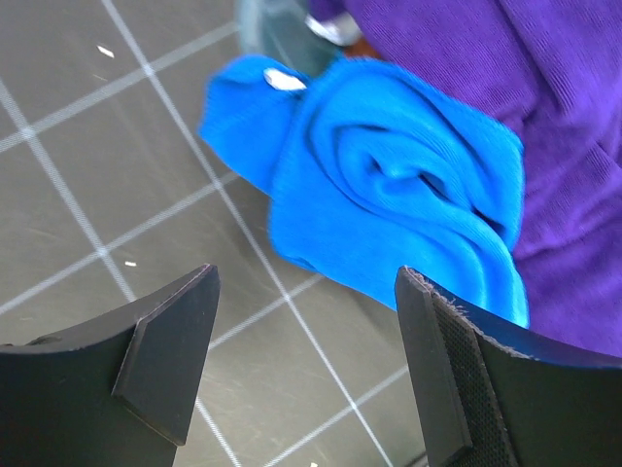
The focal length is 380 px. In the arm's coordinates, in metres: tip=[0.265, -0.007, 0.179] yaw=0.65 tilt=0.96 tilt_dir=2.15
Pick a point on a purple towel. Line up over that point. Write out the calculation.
Purple towel: at (536, 63)
Where the gripper would land: (287, 270)
Gap right in the image ~ 0.137 m
Gap up in the image ~ 0.122 m
Image right, in the arm's axes = (cos(yaw), sin(yaw)) = (cos(0.65), sin(0.65)) = (0.796, 0.605)
Image up, in the arm's axes = (-sin(yaw), cos(yaw)) = (-0.605, 0.796)
Move = gap right * image right + gap up * image up = 0.137 * (0.796, 0.605) + 0.122 * (-0.605, 0.796) = (0.035, 0.180) m
New position = tip + move = (0.265, -0.007) + (0.035, 0.180) = (0.300, 0.173) m
Distance to move = sqrt(0.035**2 + 0.180**2) = 0.183 m
Lined up to begin with (within 0.02 m)? 0.183 >= 0.02, so no
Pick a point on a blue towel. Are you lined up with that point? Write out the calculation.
Blue towel: at (385, 175)
Where the gripper would land: (287, 270)
Gap right in the image ~ 0.051 m
Gap up in the image ~ 0.057 m
Image right, in the arm's axes = (cos(yaw), sin(yaw)) = (cos(0.65), sin(0.65)) = (0.796, 0.605)
Image up, in the arm's axes = (-sin(yaw), cos(yaw)) = (-0.605, 0.796)
Move = gap right * image right + gap up * image up = 0.051 * (0.796, 0.605) + 0.057 * (-0.605, 0.796) = (0.006, 0.076) m
New position = tip + move = (0.265, -0.007) + (0.006, 0.076) = (0.271, 0.069) m
Distance to move = sqrt(0.006**2 + 0.076**2) = 0.076 m
Lined up (within 0.02 m)? 0.076 >= 0.02, so no
